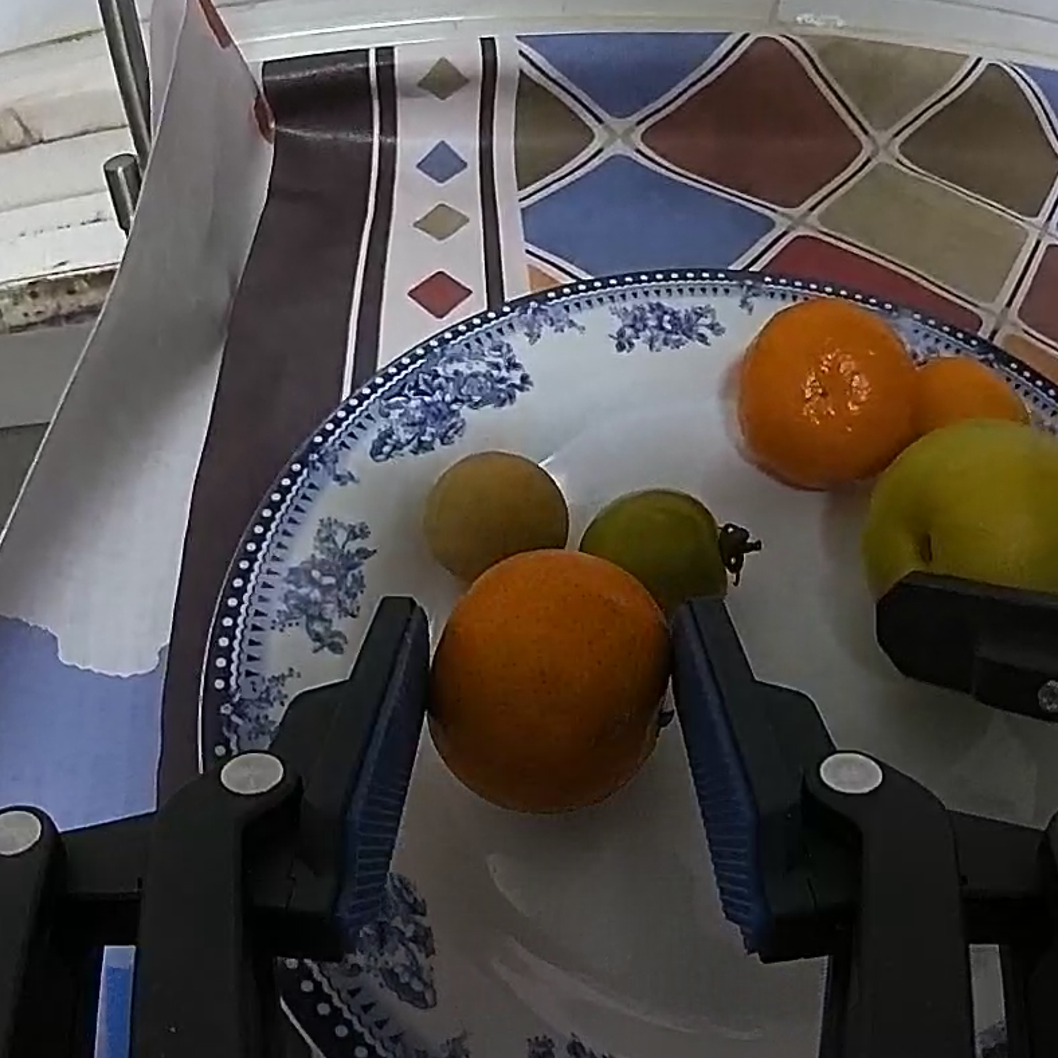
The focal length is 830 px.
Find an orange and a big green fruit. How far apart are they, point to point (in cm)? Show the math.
Orange: pixel (555, 651), depth ≈ 11.0 cm
Big green fruit: pixel (987, 501), depth ≈ 12.9 cm
Offset across the image ≈ 7.8 cm
Depth offset = 12.9 − 11.0 = 1.9 cm
Total distance = √(offset across the image² + depth offset²) = √(7.8² + 1.9²) = 8.0 cm
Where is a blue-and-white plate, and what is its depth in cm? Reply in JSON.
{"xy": [555, 1010], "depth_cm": 10.2}
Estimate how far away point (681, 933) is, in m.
0.12
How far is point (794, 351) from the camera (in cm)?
16.8
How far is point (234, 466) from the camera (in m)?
0.19
